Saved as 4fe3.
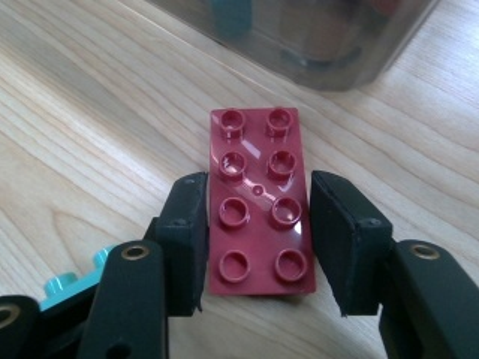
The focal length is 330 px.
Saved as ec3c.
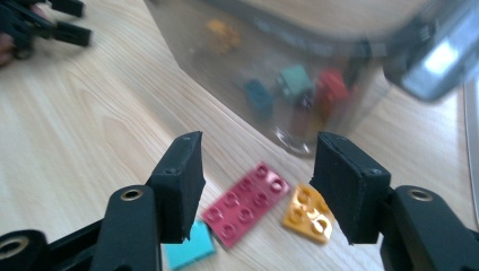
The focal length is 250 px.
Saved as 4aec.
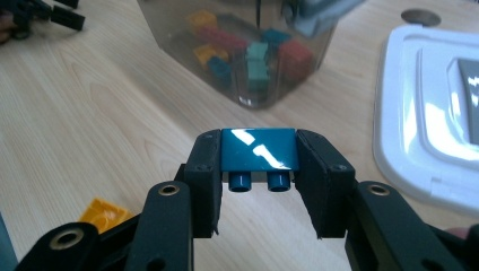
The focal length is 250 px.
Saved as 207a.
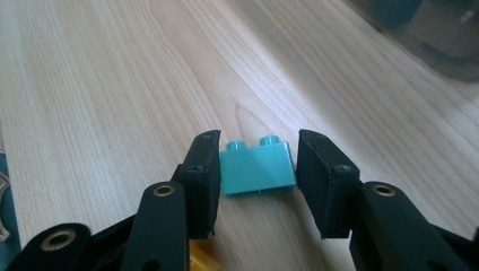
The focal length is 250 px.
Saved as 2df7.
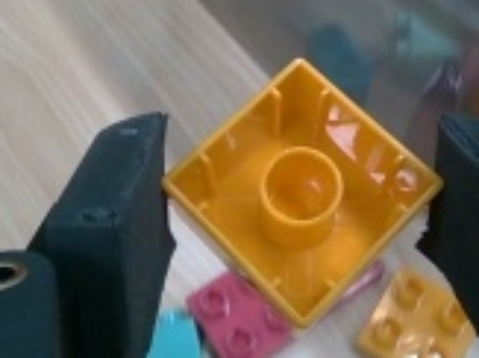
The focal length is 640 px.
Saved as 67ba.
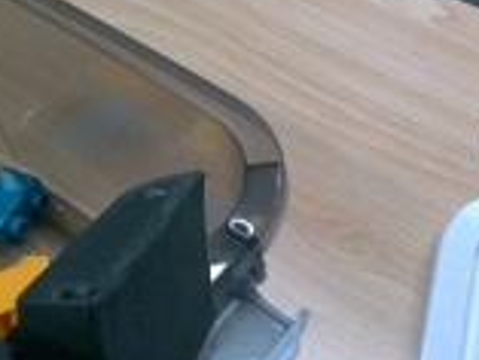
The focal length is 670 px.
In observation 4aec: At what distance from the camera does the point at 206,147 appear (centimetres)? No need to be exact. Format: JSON {"result_cm": 8}
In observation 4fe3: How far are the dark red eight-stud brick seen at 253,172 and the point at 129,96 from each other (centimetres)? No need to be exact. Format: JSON {"result_cm": 7}
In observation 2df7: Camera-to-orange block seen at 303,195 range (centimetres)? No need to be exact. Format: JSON {"result_cm": 10}
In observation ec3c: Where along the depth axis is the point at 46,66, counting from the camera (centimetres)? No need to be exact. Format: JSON {"result_cm": 32}
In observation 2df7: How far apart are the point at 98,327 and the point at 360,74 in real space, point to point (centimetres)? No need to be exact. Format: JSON {"result_cm": 15}
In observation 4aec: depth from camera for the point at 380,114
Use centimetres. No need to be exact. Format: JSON {"result_cm": 23}
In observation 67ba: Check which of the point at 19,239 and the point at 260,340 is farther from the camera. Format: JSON {"result": "point at 19,239"}
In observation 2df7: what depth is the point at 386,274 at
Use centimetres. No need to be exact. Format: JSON {"result_cm": 23}
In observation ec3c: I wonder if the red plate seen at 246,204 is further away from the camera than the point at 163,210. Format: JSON {"result": true}
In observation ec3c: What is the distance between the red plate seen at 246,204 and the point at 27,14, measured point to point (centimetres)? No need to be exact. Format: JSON {"result_cm": 32}
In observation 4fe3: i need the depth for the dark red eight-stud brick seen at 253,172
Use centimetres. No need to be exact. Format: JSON {"result_cm": 10}
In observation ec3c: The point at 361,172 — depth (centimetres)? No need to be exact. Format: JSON {"result_cm": 7}
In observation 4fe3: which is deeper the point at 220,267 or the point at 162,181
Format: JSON {"result": "point at 162,181"}
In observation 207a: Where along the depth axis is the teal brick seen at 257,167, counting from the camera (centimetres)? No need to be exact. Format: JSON {"result_cm": 10}
